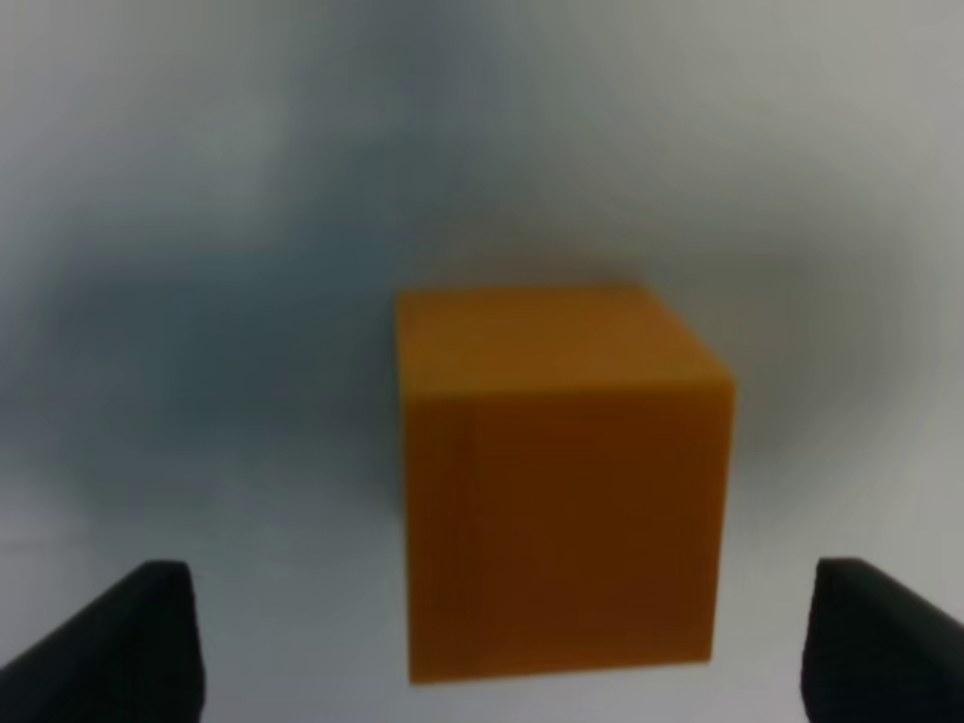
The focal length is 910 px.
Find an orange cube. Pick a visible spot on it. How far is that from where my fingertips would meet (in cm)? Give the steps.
Where the fingertips would meet: at (515, 589), depth ≈ 12.4 cm
Orange cube: at (567, 413), depth ≈ 10.7 cm
Forward = object depth - fingertip depth = 10.7 - 12.4 = -1.7 cm
Right of the fingertips ≈ 0.6 cm
Down from the fingertips ≈ -2.5 cm
Total distance = √(forward² + right² + down²) = √((-1.7)² + 0.6² + (-2.5)²) = 3.1 cm
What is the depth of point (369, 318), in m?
0.140
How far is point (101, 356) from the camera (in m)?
0.136
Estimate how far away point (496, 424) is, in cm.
10.6
